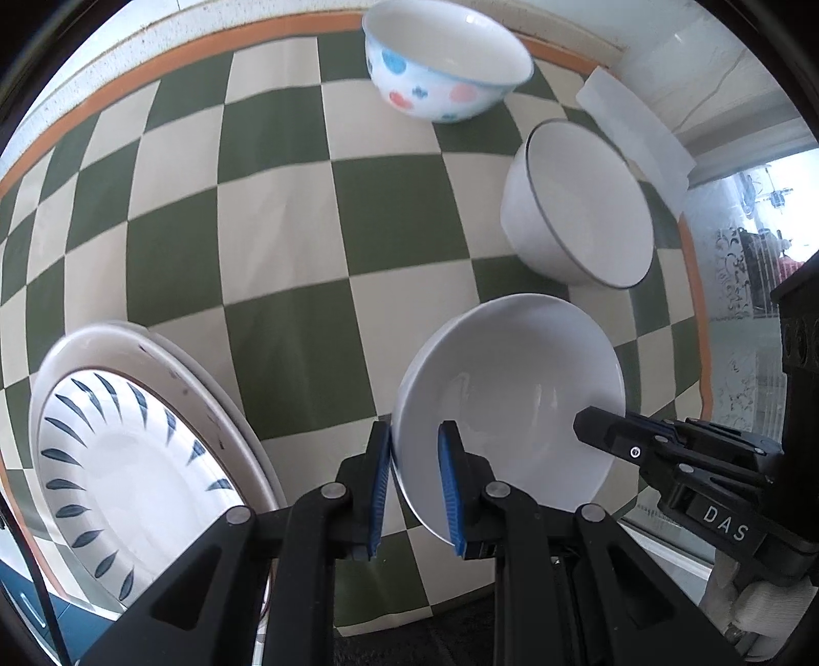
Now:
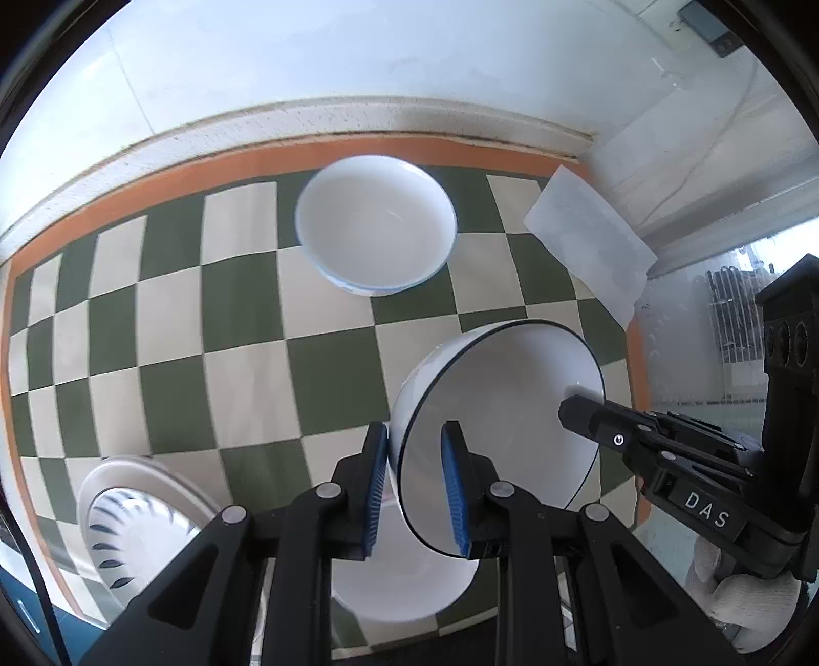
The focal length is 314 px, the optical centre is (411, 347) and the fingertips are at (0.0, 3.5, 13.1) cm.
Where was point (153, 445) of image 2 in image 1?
[135, 318]
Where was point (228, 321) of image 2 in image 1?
[255, 150]
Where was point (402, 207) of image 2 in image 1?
[466, 51]
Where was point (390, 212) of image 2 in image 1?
[450, 60]
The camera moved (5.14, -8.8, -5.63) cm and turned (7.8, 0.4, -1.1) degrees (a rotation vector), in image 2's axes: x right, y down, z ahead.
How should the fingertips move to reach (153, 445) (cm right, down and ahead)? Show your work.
In image 1: (135, 318)
Lens distortion: too large to triangulate
Depth ≈ 19.6 cm
Right of the camera ≈ -22.7 cm
Down from the camera ≈ 8.7 cm
From the fingertips = (right, down, depth) − fingertips = (-22.7, 8.7, 19.6) − (0.0, 3.5, 13.1) = (-22.7, 5.2, 6.5) cm
Between the fingers? no
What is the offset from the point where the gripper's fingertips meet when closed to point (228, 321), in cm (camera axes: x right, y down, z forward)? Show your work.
In image 1: (255, 150)
Lens distortion: too large to triangulate
Depth ≈ 22.9 cm
Right of the camera ≈ -15.2 cm
Down from the camera ≈ -2.1 cm
From the fingertips = (right, down, depth) − fingertips = (-15.2, -2.1, 22.9) − (0.0, 3.5, 13.1) = (-15.2, -5.6, 9.8) cm
Between the fingers? no
